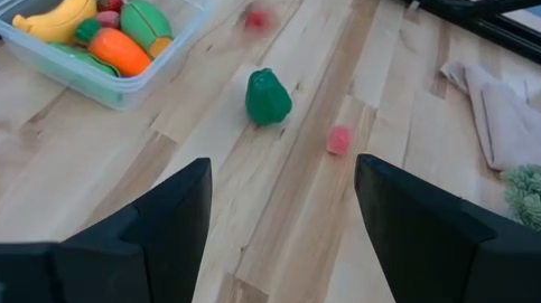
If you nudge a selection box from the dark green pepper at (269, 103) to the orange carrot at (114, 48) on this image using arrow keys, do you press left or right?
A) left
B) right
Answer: A
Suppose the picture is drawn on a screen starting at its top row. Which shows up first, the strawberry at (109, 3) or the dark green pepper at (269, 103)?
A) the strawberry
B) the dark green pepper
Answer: A
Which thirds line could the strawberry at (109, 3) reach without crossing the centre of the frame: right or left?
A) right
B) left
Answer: B
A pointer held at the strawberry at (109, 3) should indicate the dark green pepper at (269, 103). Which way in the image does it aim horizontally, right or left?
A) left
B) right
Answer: B
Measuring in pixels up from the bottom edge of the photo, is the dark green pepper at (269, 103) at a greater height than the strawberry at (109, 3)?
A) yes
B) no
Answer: B
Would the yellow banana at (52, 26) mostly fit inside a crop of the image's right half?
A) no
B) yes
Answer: A
